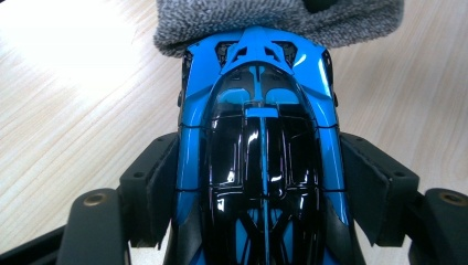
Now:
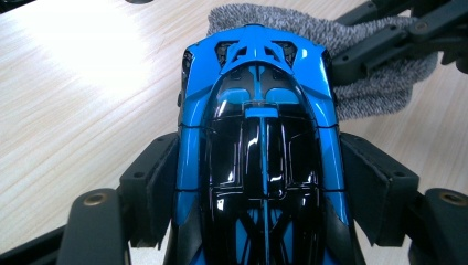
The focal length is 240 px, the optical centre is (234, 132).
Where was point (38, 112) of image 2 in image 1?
[13, 121]
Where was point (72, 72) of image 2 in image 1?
[44, 76]
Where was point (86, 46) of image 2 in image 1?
[57, 47]
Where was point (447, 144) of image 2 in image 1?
[446, 104]
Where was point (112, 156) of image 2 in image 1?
[94, 158]
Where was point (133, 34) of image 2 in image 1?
[104, 28]
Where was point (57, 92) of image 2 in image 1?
[32, 98]
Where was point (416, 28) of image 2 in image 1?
out of view
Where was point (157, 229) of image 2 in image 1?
on the gripper
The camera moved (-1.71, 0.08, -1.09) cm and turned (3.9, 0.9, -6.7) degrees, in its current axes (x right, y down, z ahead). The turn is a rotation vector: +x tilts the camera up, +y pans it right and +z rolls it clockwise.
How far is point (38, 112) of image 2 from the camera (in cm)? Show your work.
Match in image 1: (13, 121)
Lens distortion: small
Corrected for the turn = (13, 121) rotated by (-3.9, -0.9, 6.7) degrees = (9, 111)
Shift in x = 9 - 38 = -29 px
Pixels from centre = 9 - 234 = -225 px
Depth = (focal length * move right - pixels from centre * move ahead) / shift = (240 * (-1.71) - (-225) * (-1.09)) / (-29) = (-410.4 - 245.25) / (-29) = -655.65 / (-29) = 22.6 cm
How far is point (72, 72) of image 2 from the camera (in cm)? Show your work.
Match in image 1: (44, 76)
Lens distortion: small
Corrected for the turn = (44, 76) rotated by (-3.9, -0.9, 6.7) degrees = (48, 71)
Shift in x = 48 - 72 = -24 px
Pixels from centre = 48 - 234 = -186 px
Depth = (focal length * move right - pixels from centre * move ahead) / shift = (240 * (-1.71) - (-186) * (-1.09)) / (-24) = (-410.4 - 202.74) / (-24) = -613.14 / (-24) = 25.5 cm
